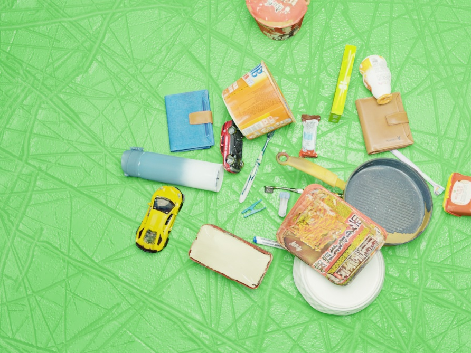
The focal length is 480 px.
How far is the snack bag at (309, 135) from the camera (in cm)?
109.7
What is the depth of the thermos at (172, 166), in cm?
107.0
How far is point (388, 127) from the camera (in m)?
1.075
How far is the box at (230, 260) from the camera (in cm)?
104.8
